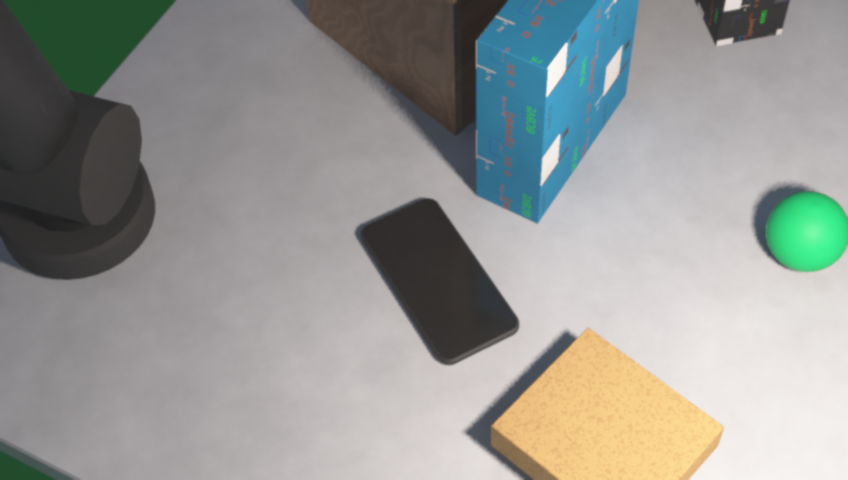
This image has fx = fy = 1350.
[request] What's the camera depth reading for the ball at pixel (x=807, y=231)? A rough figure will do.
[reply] 1073mm
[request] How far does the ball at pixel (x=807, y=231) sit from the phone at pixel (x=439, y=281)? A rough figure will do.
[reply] 299mm
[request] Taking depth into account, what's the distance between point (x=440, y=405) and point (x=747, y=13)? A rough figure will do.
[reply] 477mm
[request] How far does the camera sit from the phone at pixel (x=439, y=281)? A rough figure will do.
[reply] 1119mm
